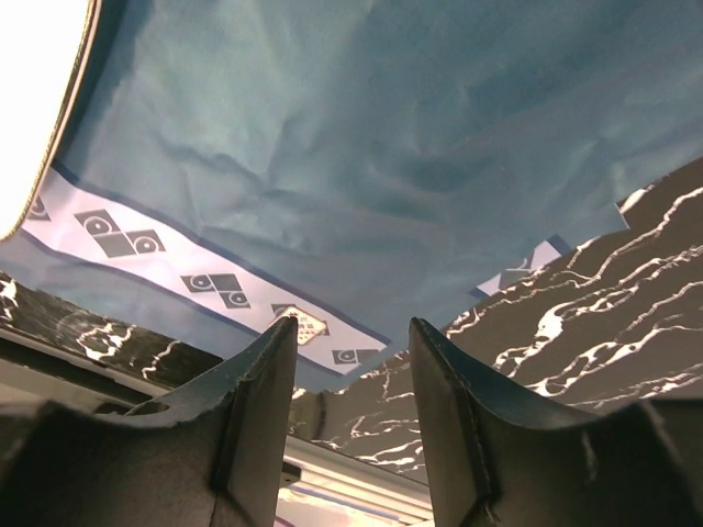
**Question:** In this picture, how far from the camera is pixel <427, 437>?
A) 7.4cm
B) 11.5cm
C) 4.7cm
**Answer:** B) 11.5cm

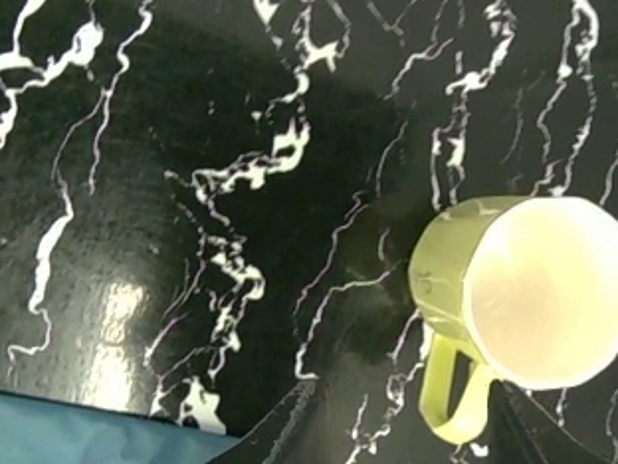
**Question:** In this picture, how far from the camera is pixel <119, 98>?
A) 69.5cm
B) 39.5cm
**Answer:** B) 39.5cm

